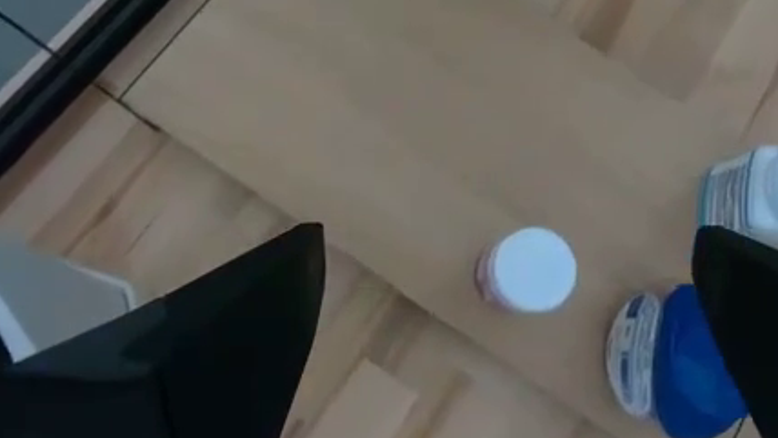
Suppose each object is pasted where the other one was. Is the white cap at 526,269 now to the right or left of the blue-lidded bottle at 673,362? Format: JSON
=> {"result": "right"}
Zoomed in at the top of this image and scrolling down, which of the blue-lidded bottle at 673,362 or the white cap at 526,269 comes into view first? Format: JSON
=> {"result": "the white cap"}
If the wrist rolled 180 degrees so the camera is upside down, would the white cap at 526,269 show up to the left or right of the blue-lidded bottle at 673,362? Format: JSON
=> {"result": "right"}
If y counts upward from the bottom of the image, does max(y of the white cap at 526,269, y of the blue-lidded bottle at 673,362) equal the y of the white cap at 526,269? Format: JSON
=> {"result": "yes"}
